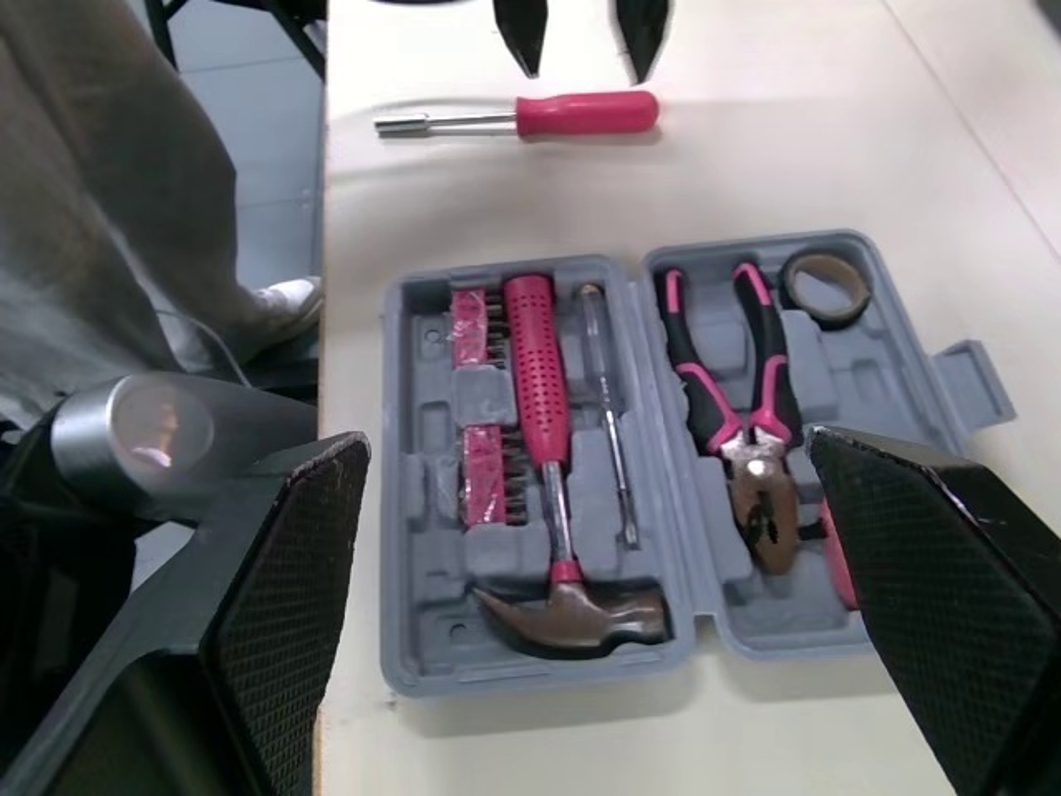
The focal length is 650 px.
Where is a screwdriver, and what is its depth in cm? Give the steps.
Pixel: (620, 111)
Endpoints: (375, 121), (658, 111)
Span in pixels = √((658 − 375)² + (121 − 111)²) = 283 px
Real span ≈ 17.8 cm
Depth = focal length × real span ÷ span in pixels = 650 × 17.8 ÷ 283 = 40.9 cm
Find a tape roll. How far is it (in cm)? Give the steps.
Pixel: (831, 269)
Endpoints: (784, 265), (863, 311)
Span in pixels = √((863 − 784)² + (311 − 265)²) = 91 px
Real span ≈ 4.4 cm
Depth = focal length × real span ÷ span in pixels = 650 × 4.4 ÷ 91 = 31.4 cm
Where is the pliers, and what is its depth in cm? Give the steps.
Pixel: (765, 496)
Endpoints: (688, 429), (797, 406)
Span in pixels = √((797 − 688)² + (429 − 406)²) = 111 px
Real span ≈ 5.0 cm
Depth = focal length × real span ÷ span in pixels = 650 × 5.0 ÷ 111 = 29.3 cm
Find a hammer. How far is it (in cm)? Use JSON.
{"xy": [581, 622], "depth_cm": 24.9}
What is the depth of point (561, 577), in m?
0.258
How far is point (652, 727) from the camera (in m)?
0.245
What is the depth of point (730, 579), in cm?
25.7
